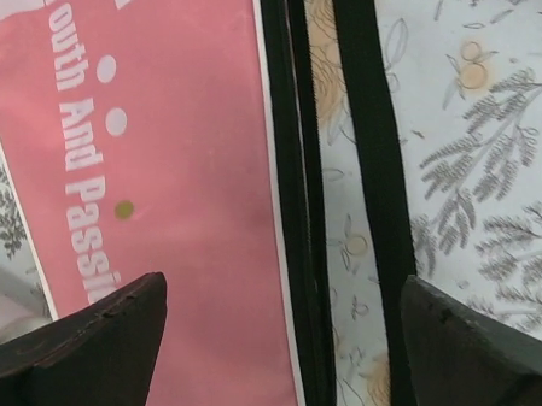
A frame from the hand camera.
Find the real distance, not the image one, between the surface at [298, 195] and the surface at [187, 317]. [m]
0.066 m

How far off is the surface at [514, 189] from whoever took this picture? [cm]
19.7 cm

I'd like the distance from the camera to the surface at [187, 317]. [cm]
18.7 cm

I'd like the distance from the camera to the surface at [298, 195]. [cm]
17.9 cm

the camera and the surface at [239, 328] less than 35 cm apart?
Yes

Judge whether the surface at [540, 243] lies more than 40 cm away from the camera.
No

